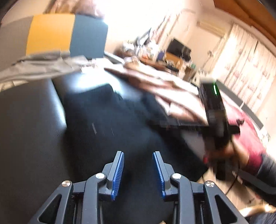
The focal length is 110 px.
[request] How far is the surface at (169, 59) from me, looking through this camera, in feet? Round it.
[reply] 7 feet
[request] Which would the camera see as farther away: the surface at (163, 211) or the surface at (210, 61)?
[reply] the surface at (210, 61)
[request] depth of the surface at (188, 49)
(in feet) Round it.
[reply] 8 feet
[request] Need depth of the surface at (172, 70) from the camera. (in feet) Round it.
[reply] 6 feet
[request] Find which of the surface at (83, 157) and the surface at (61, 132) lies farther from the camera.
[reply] the surface at (61, 132)
